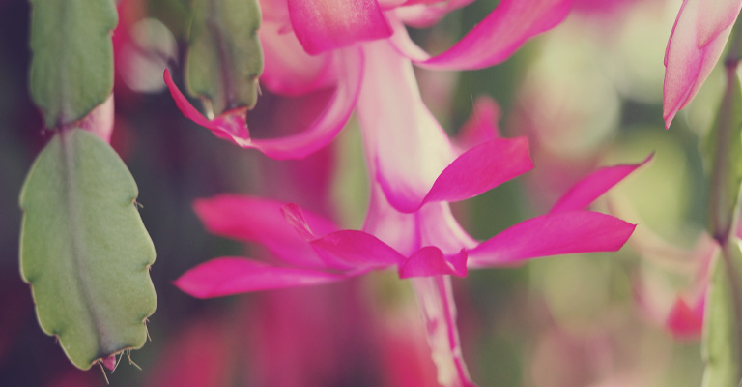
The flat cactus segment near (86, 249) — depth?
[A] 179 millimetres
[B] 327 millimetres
A
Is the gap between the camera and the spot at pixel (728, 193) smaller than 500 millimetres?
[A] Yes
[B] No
A
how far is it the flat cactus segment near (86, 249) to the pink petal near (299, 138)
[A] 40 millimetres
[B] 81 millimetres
A
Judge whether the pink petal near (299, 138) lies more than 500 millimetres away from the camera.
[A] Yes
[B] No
B
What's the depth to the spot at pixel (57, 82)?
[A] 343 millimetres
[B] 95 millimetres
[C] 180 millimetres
C
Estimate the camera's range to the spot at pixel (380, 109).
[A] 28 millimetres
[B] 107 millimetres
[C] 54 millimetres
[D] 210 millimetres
D
